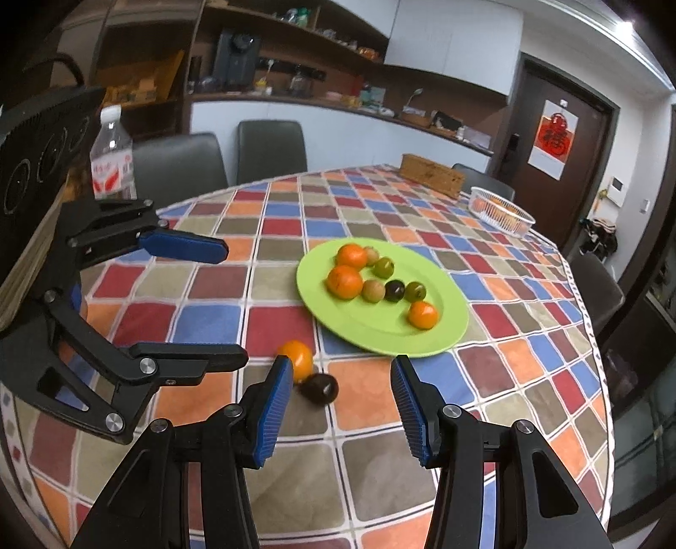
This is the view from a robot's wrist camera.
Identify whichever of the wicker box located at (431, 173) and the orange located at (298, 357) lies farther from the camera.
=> the wicker box
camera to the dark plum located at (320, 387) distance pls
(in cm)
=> 19.0 centimeters
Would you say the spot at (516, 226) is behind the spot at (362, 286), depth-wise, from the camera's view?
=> yep
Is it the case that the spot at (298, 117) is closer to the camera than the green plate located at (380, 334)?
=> nope
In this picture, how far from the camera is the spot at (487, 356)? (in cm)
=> 27.6 centimeters
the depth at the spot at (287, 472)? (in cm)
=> 15.0 centimeters
